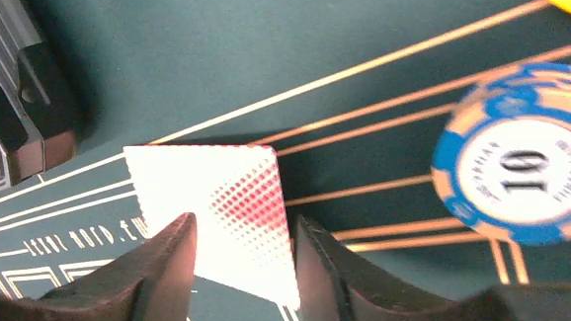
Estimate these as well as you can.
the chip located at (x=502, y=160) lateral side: right
